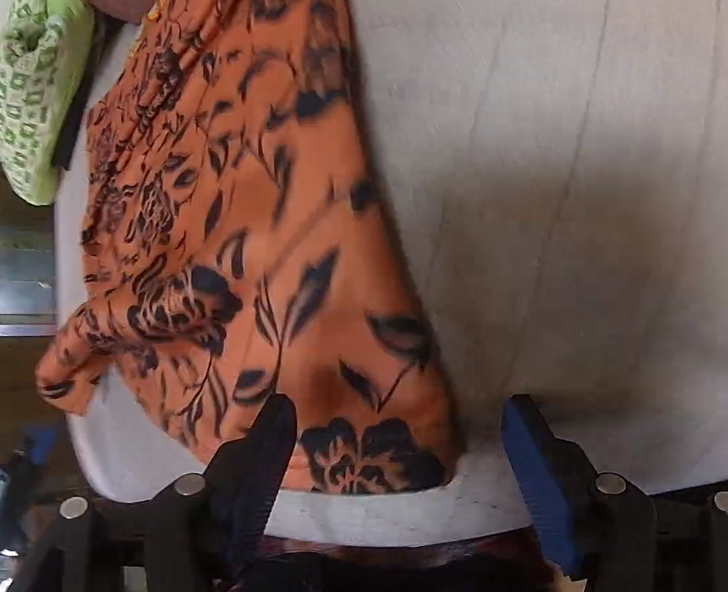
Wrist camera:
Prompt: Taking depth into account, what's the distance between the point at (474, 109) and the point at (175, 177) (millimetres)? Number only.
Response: 232

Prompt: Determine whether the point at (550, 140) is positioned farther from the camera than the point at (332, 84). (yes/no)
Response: no

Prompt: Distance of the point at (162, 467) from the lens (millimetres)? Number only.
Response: 331

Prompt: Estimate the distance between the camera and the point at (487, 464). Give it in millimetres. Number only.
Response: 127

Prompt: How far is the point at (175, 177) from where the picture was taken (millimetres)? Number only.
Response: 280

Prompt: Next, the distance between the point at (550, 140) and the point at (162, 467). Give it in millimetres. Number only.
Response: 382

